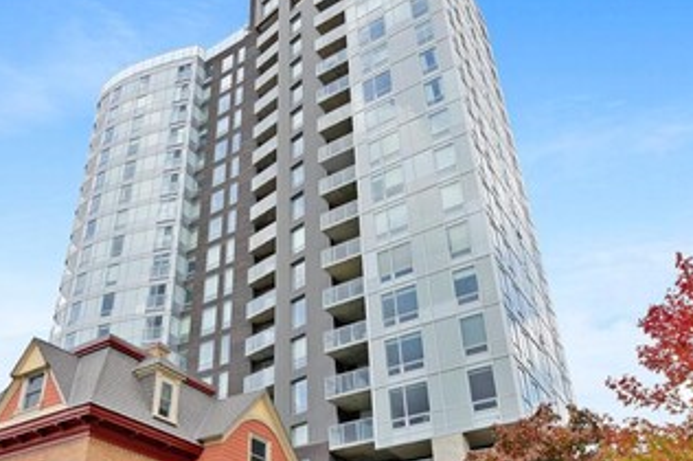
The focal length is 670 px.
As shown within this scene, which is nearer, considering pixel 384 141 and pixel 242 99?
pixel 384 141

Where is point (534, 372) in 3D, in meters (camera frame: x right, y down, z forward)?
(10.17, 7.83, 37.30)

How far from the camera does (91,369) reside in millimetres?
21993

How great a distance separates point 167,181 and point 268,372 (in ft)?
81.4

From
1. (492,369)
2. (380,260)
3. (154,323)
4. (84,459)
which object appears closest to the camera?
(84,459)

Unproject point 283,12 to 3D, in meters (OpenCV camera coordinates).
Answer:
(-6.02, -19.83, 64.13)

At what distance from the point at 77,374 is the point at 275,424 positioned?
304 inches

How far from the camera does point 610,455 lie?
40.4 feet

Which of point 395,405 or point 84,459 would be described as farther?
point 395,405

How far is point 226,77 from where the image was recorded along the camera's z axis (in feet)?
220

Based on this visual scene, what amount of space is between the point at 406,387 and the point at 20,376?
20.8 metres

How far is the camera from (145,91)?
6971 cm

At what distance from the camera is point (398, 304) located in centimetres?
3987

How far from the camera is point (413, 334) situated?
3812cm

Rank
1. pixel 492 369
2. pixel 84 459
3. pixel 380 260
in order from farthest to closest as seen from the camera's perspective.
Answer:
pixel 380 260, pixel 492 369, pixel 84 459

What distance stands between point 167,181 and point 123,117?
41.2 feet

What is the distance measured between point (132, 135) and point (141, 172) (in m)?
6.00

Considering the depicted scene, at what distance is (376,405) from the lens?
120 feet

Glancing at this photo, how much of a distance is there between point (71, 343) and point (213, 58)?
108 ft

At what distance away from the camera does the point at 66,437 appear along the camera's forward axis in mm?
19412

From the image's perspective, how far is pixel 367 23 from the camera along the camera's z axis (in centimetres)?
5495

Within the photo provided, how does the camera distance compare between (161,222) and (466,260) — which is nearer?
(466,260)

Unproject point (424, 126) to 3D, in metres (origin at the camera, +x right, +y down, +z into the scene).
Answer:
(4.96, -6.75, 46.23)
